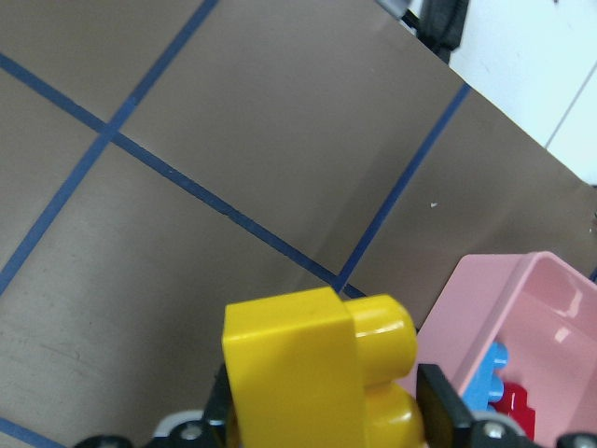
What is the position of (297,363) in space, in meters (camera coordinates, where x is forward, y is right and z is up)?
(0.122, -0.001, -0.039)

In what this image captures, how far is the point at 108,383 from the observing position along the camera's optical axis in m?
0.360

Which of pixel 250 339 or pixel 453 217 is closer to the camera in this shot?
pixel 250 339

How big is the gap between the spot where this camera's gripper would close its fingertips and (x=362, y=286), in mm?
254

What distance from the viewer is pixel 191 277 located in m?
0.373

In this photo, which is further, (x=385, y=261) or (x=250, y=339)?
(x=385, y=261)

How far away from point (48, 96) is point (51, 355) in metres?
0.208

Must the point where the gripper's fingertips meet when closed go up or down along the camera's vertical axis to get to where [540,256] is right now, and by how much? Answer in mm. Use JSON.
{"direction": "up", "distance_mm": 34}

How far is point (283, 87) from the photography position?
15.27 inches

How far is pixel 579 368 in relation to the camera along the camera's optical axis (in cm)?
46.8

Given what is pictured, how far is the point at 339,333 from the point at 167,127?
295mm

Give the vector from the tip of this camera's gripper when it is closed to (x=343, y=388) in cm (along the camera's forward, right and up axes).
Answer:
(-3.6, 0.0, 1.0)

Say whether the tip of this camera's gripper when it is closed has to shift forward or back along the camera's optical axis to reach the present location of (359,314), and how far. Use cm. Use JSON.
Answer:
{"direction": "back", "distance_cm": 2.4}

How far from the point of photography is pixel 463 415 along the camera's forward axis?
0.371ft

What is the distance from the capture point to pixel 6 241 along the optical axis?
340 mm

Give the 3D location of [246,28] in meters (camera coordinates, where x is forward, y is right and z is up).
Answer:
(0.379, -0.047, 0.173)

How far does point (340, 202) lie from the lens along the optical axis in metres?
0.403

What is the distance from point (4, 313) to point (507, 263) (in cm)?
40.7

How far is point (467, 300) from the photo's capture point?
0.379 m

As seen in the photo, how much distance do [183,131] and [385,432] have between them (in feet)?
0.998

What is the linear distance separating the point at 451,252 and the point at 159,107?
0.996 feet

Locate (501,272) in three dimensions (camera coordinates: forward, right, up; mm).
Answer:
(359, 166, -38)

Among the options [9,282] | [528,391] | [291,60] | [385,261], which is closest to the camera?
[9,282]

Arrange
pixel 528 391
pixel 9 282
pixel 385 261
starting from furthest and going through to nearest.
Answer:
pixel 528 391
pixel 385 261
pixel 9 282

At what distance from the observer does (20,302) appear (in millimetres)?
343

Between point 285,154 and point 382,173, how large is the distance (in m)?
0.095

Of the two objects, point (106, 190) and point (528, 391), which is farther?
point (528, 391)
